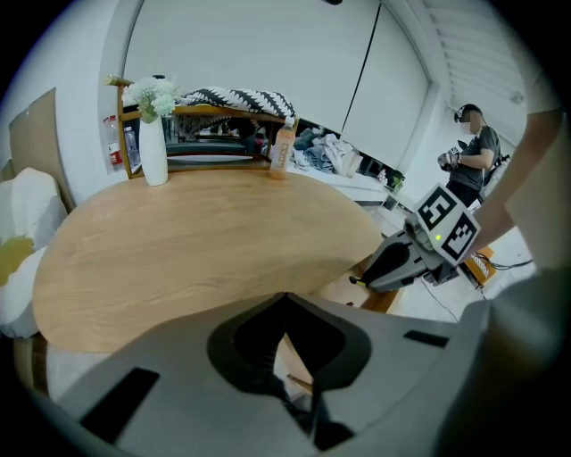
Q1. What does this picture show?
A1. It shows a wide-angle view from a gripper facing a wooden table with a vase of flowers and a drink bottle on it, with a second gripper and a person off to the right.

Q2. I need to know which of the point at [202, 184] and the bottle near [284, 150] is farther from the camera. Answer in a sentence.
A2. Depth comparison of the point at [202, 184] and the bottle near [284, 150]: the farther is the bottle near [284, 150].

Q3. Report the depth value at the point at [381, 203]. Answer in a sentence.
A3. From the viewpoint of this photo, the point at [381, 203] is 2102mm away.

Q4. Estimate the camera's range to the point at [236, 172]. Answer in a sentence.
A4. From the viewpoint of this photo, the point at [236, 172] is 476mm away.

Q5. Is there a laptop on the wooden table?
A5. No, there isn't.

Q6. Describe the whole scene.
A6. A light wooden table with rounded ends stands in a bright room with white walls, holding a white vase of pale flowers and a bottle of orange-coloured drink. A wooden chair with a black-and-white patterned cloth over it is behind the table, and a pale cushioned seat is on the left. On the right, a hand-held gripper with black-and-white square markers is visible, and a person in a cap and dark clothes stands further back.

